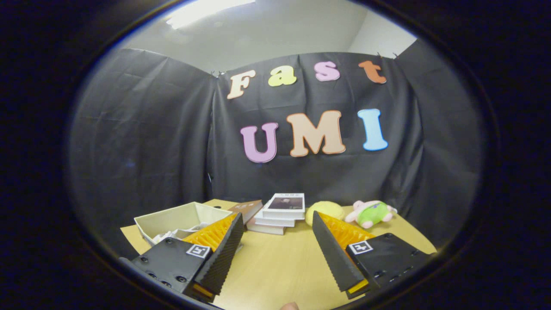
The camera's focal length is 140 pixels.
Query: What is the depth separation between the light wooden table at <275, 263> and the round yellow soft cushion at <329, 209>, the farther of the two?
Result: 0.212 meters
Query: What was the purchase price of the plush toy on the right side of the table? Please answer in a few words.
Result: The photo cannot show that.
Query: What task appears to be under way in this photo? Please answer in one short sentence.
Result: A two-gripper setup appears to be getting ready to handle objects on a table.
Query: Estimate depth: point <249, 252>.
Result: 0.377 meters
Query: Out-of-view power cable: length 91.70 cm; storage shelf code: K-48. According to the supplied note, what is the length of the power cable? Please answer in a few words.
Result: 91.70 cm
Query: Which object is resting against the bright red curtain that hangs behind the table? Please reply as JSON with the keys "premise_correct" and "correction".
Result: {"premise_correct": false, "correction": "The curtain behind the table is black, not bright red."}
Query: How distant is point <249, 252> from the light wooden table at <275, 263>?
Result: 0.107 meters
